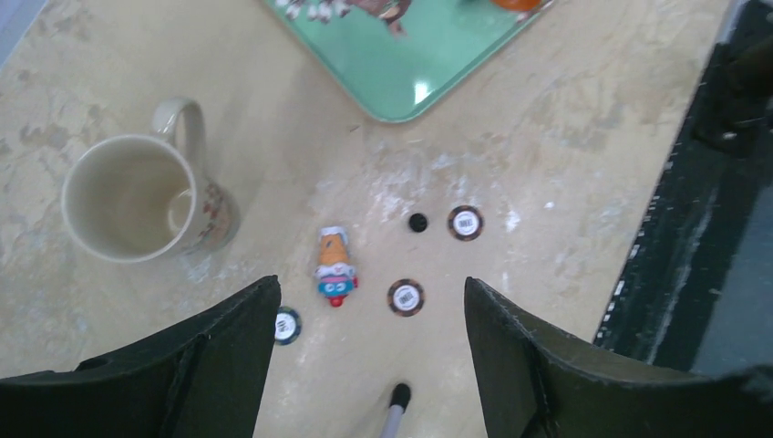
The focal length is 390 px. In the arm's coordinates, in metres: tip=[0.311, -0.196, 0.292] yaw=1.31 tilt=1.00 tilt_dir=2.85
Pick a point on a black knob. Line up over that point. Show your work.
Black knob: at (417, 224)
Going straight down, the gripper lands at: (368, 284)
Offset right in the picture ≈ 0.051 m
Offset up in the picture ≈ 0.064 m
Picture right, in the arm's axes = (cos(yaw), sin(yaw)) = (cos(1.31), sin(1.31)) = (0.258, 0.966)
Picture up, in the arm's axes = (-sin(yaw), cos(yaw)) = (-0.966, 0.258)
Move = offset right × picture right + offset up × picture up = 0.051 × (0.258, 0.966) + 0.064 × (-0.966, 0.258) = (-0.049, 0.066) m
Goal = tip + move = (0.311, -0.196) + (-0.049, 0.066) = (0.262, -0.130) m
Distance to move = √((-0.049)² + 0.066²) = 0.082 m
Lined up already (within 0.02 m)? 0.082 ≥ 0.02, so no
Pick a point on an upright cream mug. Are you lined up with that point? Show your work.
Upright cream mug: at (137, 196)
Going straight down, the gripper lands at: (368, 284)
Offset right in the picture ≈ -0.195 m
Offset up in the picture ≈ 0.070 m
Picture right, in the arm's axes = (cos(yaw), sin(yaw)) = (cos(1.31), sin(1.31)) = (0.258, 0.966)
Picture up, in the arm's axes = (-sin(yaw), cos(yaw)) = (-0.966, 0.258)
Move = offset right × picture right + offset up × picture up = -0.195 × (0.258, 0.966) + 0.070 × (-0.966, 0.258) = (-0.118, -0.170) m
Goal = tip + move = (0.311, -0.196) + (-0.118, -0.170) = (0.193, -0.366) m
Distance to move = √((-0.118)² + (-0.170)²) = 0.207 m
Lined up (within 0.02 m)? 0.207 ≥ 0.02, so no
